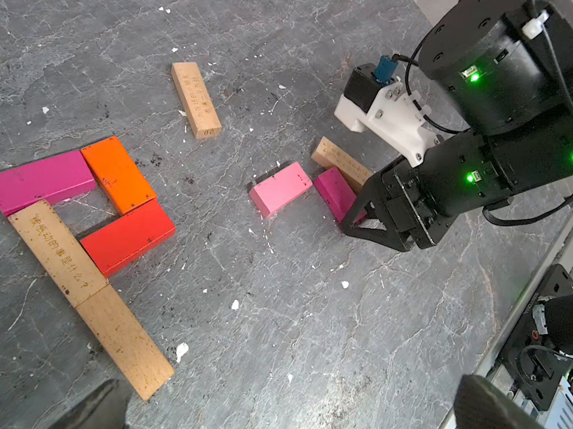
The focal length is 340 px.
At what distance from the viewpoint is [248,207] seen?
32.3cm

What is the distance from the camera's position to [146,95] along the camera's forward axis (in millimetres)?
326

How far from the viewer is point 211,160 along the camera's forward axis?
327 millimetres

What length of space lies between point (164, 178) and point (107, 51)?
135 mm

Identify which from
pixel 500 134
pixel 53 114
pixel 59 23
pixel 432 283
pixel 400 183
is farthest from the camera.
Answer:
pixel 432 283

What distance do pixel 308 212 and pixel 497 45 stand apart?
0.687ft

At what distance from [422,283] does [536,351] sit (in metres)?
0.151

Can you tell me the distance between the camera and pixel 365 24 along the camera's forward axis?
52.4 cm

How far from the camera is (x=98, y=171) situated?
0.266 m

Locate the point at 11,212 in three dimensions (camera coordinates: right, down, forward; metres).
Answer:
(-0.188, -0.001, 0.236)

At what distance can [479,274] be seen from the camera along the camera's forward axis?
0.414m

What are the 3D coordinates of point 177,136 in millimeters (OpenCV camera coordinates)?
(-102, -70, 323)

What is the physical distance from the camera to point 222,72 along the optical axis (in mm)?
374

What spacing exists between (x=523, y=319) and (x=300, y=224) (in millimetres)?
302

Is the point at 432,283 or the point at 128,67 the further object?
the point at 432,283

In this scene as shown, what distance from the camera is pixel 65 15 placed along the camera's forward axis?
32.4cm

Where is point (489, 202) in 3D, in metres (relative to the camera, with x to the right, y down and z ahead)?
(0.154, -0.009, 0.254)

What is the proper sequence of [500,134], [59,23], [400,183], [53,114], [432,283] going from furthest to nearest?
[432,283] > [59,23] > [53,114] > [400,183] > [500,134]

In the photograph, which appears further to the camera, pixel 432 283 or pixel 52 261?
pixel 432 283

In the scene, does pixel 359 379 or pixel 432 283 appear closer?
pixel 359 379

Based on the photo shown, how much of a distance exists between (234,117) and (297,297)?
0.185 m

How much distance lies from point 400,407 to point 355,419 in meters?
0.050

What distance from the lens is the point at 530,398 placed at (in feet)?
1.188
